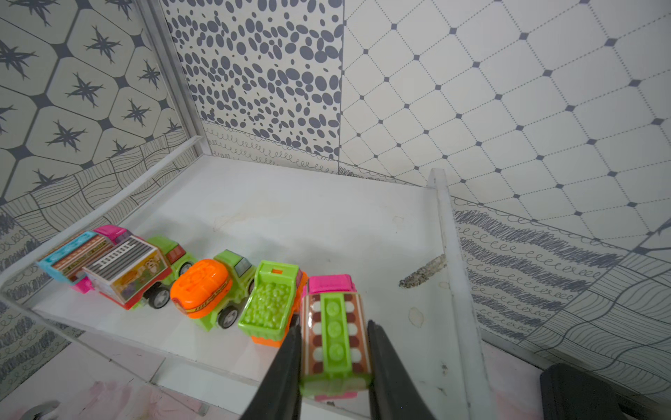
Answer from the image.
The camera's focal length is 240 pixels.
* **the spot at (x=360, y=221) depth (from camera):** 0.220 metres
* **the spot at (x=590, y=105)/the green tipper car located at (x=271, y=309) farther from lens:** the spot at (x=590, y=105)
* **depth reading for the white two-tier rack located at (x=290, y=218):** 0.222 metres
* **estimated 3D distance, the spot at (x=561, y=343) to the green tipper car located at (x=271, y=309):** 0.563 metres
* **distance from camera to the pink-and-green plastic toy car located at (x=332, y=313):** 0.089 metres
